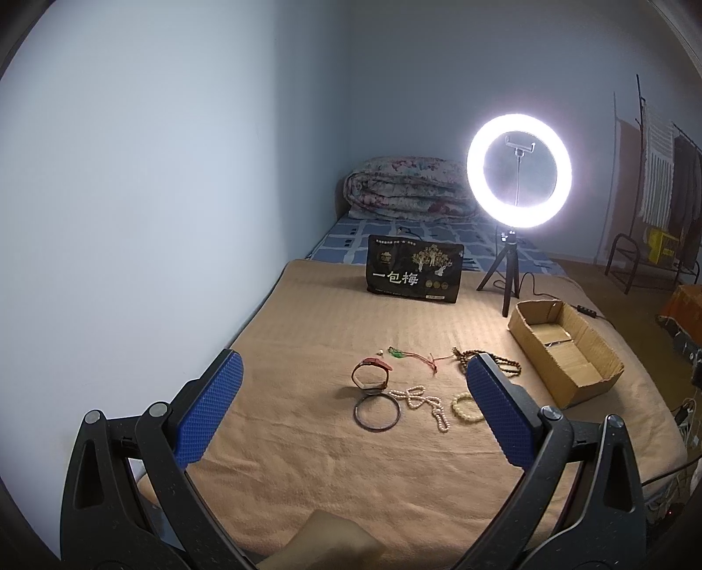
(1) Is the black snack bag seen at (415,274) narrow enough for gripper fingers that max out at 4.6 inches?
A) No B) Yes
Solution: A)
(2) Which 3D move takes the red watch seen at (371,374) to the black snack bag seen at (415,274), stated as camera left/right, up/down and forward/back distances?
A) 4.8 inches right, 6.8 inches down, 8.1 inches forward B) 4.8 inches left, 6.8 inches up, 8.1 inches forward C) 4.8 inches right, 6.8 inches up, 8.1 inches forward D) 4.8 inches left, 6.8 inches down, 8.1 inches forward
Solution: C)
